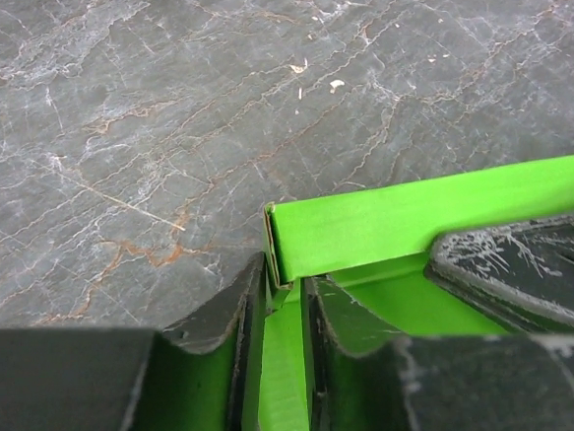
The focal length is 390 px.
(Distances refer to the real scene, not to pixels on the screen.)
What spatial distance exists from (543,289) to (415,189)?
45 millimetres

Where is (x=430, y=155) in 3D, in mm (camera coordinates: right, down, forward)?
(80, -34, 215)

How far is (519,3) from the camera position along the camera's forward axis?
25.9 centimetres

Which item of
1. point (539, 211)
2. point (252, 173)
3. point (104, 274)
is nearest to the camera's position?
point (539, 211)

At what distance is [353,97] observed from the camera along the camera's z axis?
22.5 centimetres

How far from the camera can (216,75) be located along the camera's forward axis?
0.23m

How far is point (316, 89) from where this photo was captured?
0.740 feet

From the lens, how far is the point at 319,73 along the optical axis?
22.9 centimetres

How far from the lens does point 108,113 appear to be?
0.697 feet

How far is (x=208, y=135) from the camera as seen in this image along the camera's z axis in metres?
0.21

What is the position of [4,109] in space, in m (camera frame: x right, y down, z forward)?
(-0.155, -0.058, 0.210)

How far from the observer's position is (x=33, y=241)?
0.613 feet

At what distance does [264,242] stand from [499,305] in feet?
0.36

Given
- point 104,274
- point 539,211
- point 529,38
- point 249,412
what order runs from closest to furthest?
point 249,412, point 539,211, point 104,274, point 529,38

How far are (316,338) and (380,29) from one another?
0.22m

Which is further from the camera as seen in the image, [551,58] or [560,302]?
[551,58]

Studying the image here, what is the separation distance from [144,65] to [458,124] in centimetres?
18.7

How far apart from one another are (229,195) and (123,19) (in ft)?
0.45

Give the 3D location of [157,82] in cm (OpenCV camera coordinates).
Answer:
(-7.5, -7.7, 22.1)

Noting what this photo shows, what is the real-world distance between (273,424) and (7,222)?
0.524ft

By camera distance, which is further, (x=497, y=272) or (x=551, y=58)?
(x=551, y=58)

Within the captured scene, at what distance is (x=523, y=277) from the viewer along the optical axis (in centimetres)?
10.9
